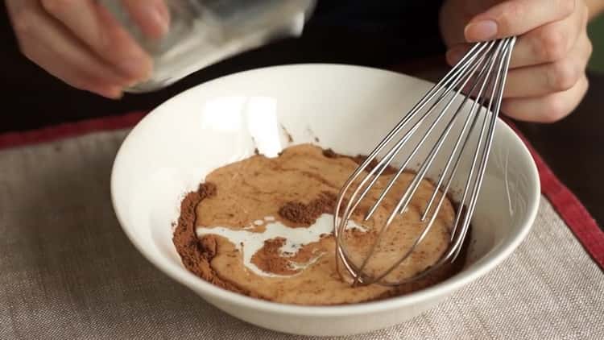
**Question:** How far does the camera sit from the metal whisk at (432, 114) (m)? Digits only.
**Answer:** 0.489

